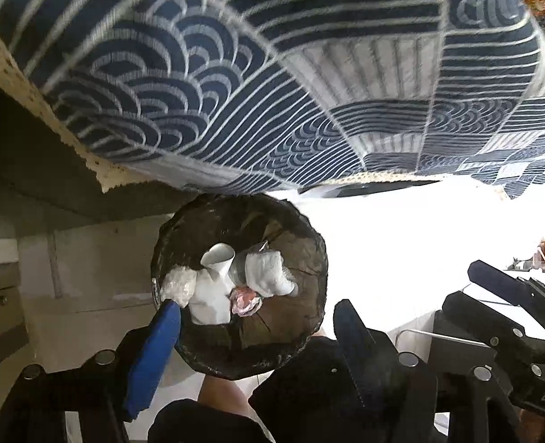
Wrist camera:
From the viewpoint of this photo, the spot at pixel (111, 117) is 0.087 meters away.
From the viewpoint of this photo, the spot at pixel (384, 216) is 1.085 meters away.
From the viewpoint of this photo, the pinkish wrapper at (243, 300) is 0.414 meters away.
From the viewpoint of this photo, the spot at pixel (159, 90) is 0.084 meters away.
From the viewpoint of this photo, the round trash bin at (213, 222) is 0.394 meters away.
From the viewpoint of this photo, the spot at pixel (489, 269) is 0.158 meters away.
